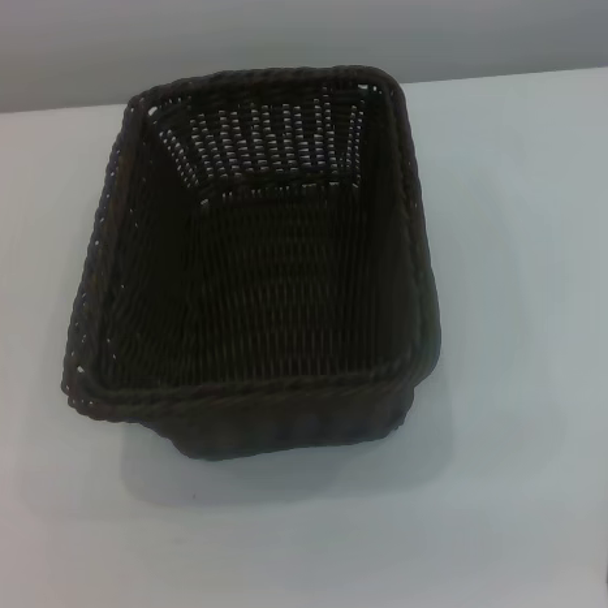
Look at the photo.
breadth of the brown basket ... 20 cm
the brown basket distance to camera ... 54 cm
